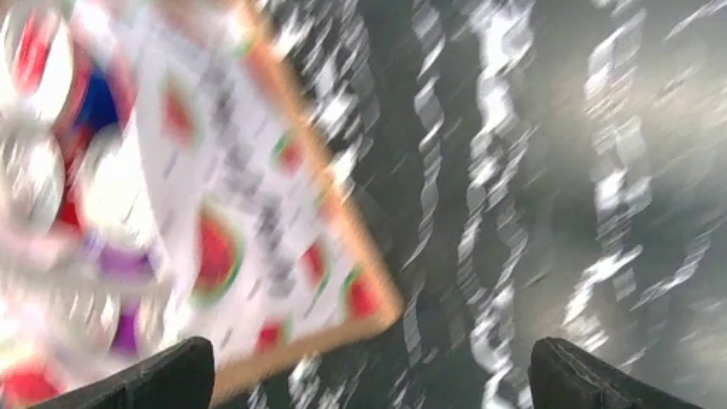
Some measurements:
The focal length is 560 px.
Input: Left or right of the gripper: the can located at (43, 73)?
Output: left
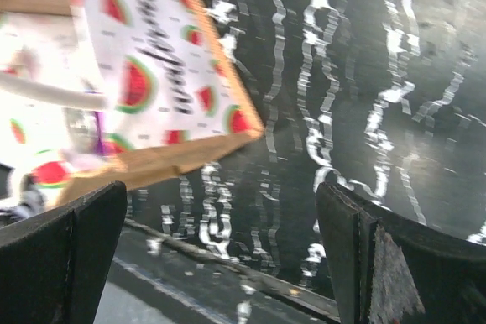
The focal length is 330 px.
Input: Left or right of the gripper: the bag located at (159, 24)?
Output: left
